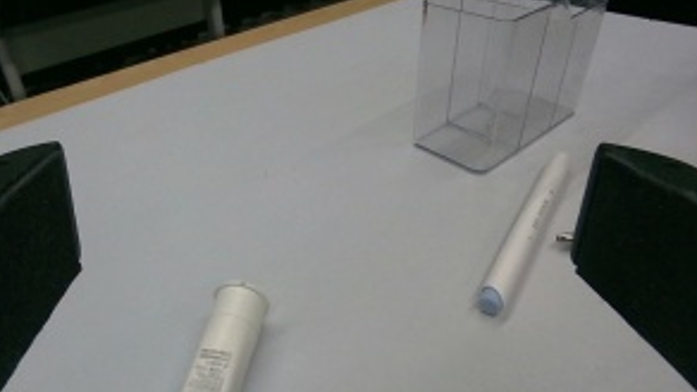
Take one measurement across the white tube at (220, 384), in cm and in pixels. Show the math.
Physical size ≈ 2.1 cm
Opposite edges: (189, 373), (239, 391)
Size in pixels = √((239 - 189)² + (391 - 373)²) = 53 px
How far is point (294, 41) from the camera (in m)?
0.568
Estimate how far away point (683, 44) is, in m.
0.486
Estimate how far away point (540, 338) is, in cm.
23.4
